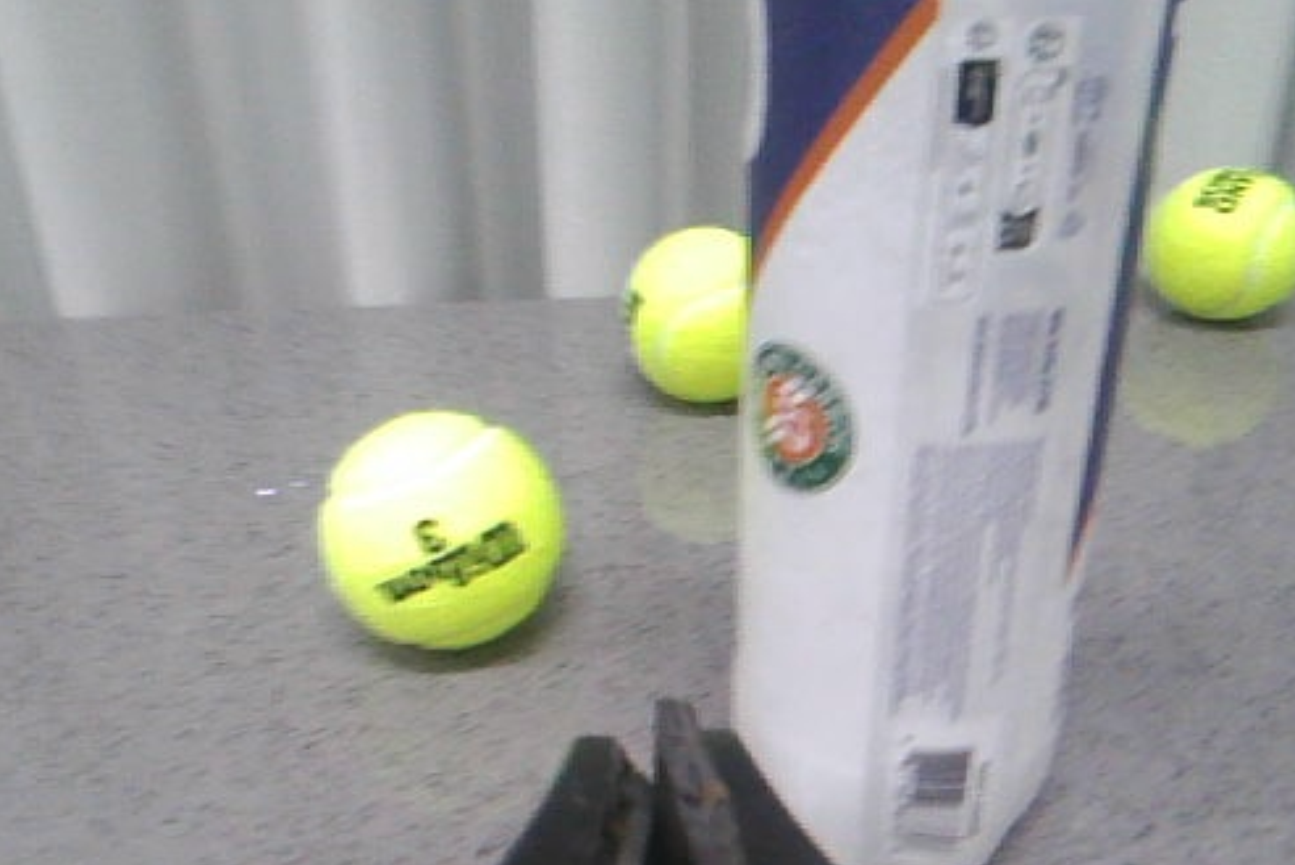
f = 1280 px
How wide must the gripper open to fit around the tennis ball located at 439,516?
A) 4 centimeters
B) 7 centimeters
B

